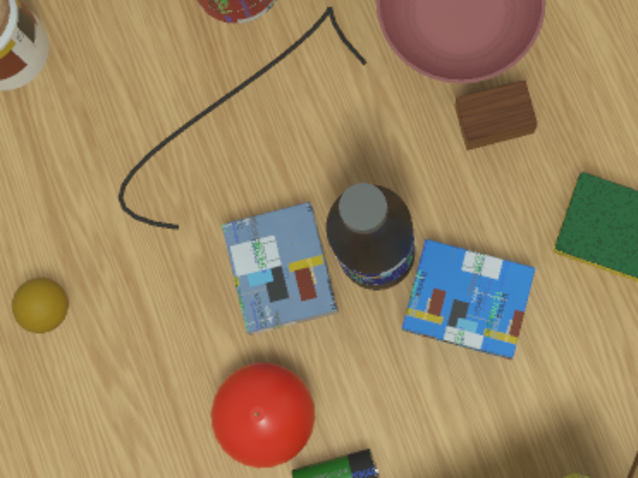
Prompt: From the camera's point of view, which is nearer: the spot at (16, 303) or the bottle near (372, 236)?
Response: Looking at the spot at (16, 303) and the bottle near (372, 236), the camera sits closer to the bottle near (372, 236).

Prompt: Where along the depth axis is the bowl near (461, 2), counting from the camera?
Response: The bowl near (461, 2) appears at a camera distance of 116.5 cm.

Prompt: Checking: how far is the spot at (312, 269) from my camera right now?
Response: The scene depth at the spot at (312, 269) is 112.2 cm.

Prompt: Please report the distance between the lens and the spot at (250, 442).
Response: The range from the camera to the spot at (250, 442) is 107.0 cm.

